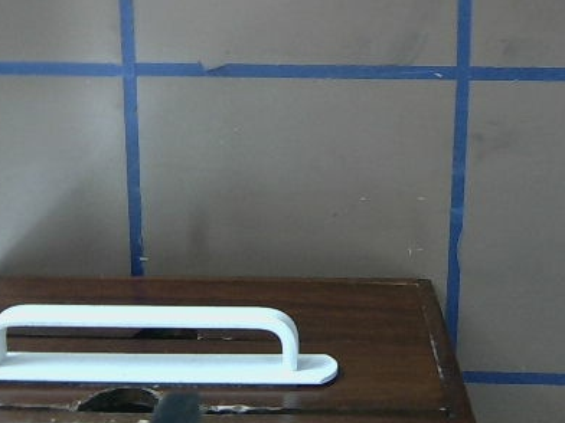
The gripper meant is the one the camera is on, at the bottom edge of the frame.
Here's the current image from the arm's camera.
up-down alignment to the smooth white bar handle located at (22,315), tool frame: 4.2 cm down
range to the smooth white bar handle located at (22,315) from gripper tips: 26.7 cm
